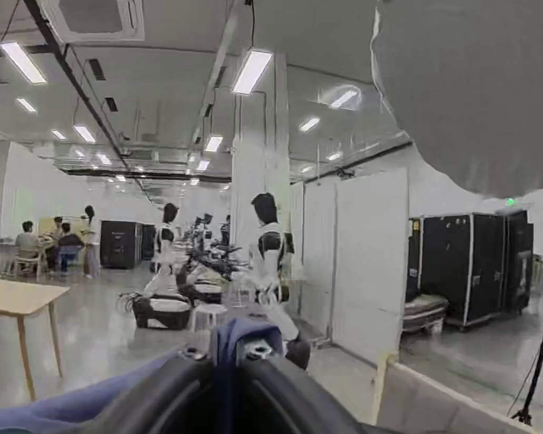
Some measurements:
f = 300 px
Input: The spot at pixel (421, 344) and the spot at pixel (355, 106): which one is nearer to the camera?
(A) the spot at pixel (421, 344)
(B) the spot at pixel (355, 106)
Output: A
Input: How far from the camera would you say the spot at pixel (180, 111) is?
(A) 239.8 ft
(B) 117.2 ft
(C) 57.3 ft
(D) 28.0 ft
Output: D
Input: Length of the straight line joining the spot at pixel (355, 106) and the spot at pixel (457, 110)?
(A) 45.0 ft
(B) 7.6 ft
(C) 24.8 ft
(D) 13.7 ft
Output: C
